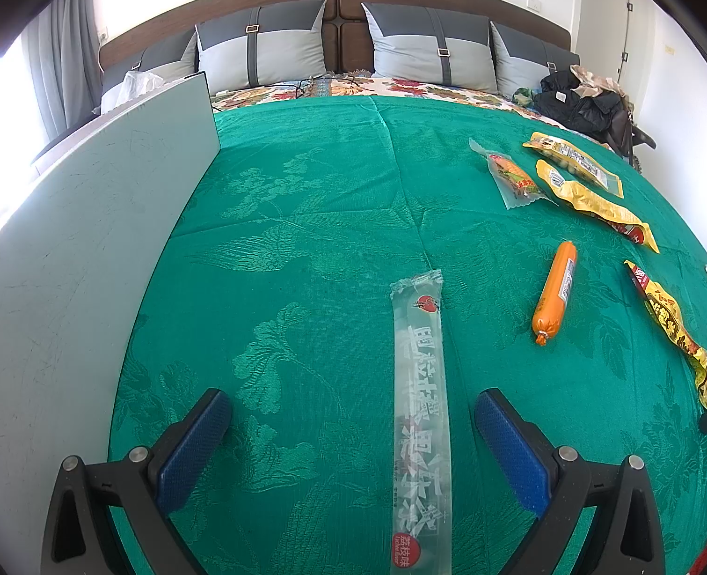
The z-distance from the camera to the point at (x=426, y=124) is 321 millimetres.
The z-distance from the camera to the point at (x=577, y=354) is 119 millimetres.
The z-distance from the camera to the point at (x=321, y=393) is 111 millimetres.
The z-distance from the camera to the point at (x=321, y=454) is 95 millimetres.
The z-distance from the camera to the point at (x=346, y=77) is 896 millimetres.
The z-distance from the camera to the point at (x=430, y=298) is 124 millimetres.
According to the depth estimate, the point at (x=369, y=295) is 144 millimetres from the camera.
